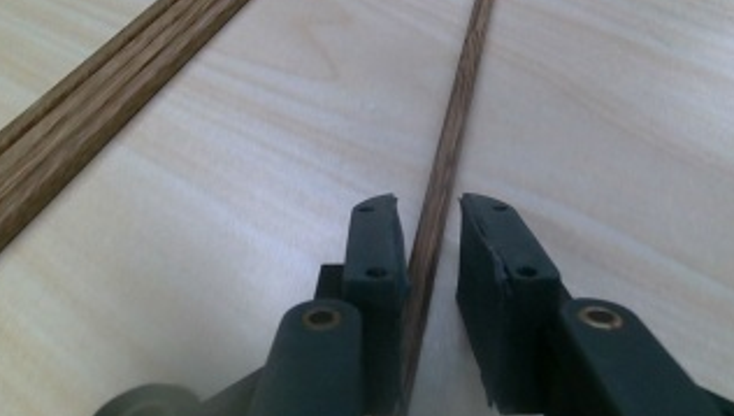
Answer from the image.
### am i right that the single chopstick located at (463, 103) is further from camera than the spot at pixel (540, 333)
Yep.

